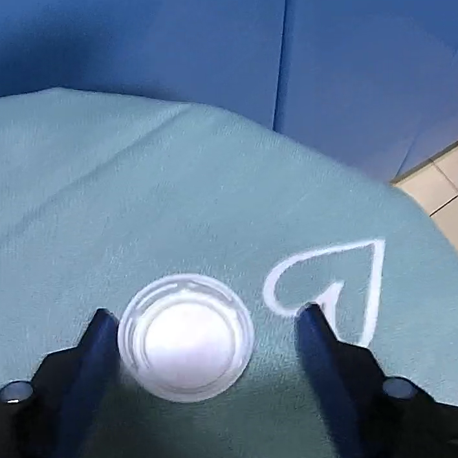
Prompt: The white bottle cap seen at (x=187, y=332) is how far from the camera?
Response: Approximately 0.116 m.

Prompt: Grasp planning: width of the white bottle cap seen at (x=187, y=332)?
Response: It's about 0.040 m across.

